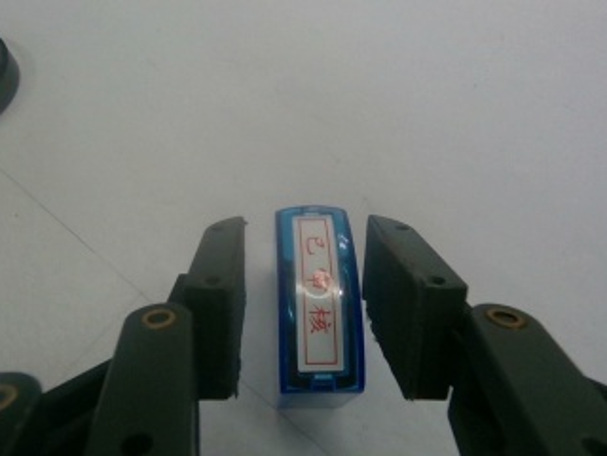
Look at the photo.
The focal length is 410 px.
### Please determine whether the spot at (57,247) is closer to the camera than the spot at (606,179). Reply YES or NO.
YES

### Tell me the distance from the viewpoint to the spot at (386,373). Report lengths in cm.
14.5 cm

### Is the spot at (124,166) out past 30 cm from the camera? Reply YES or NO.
NO

